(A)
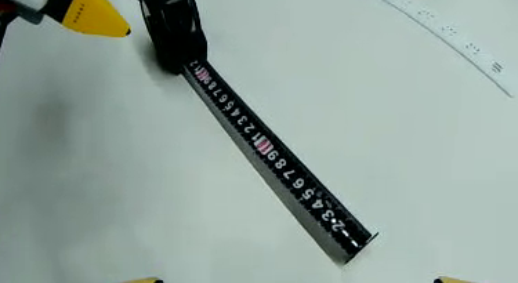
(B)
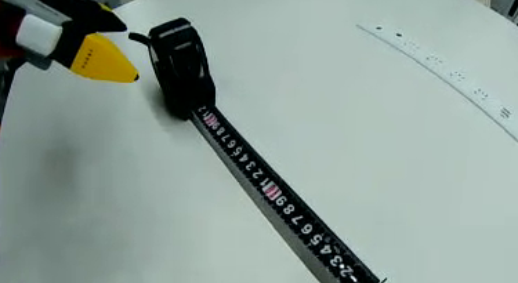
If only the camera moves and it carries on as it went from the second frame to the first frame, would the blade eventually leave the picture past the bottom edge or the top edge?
the top edge
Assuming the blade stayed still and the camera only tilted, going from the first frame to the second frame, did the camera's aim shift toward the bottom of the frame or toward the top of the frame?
toward the top of the frame
